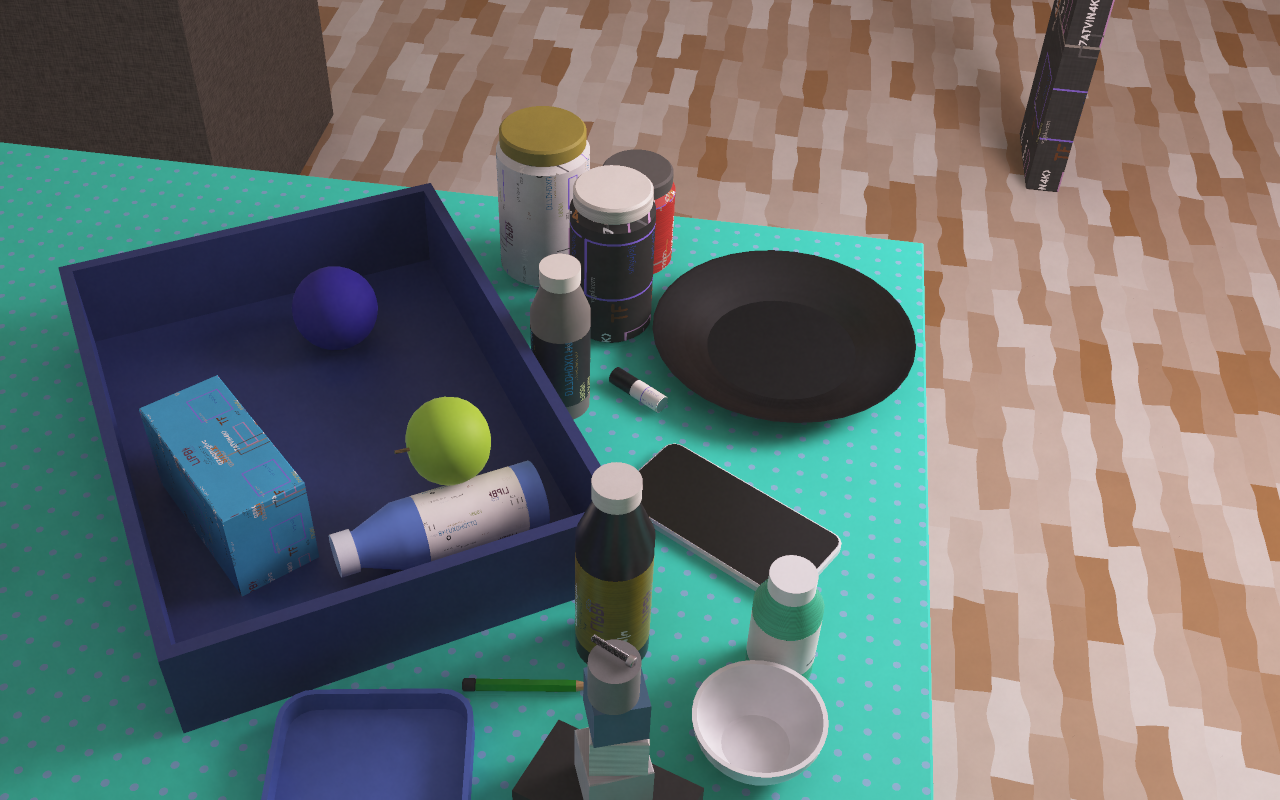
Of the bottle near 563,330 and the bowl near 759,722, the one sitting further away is the bottle.
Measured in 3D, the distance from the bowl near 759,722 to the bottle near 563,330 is 314 mm.
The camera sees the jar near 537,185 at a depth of 1095 mm.
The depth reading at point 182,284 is 1102 mm.
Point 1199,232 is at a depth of 2467 mm.
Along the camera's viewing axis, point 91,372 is 971 mm out.
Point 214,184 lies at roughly 1269 mm from the camera.
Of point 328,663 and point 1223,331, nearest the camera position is point 328,663.
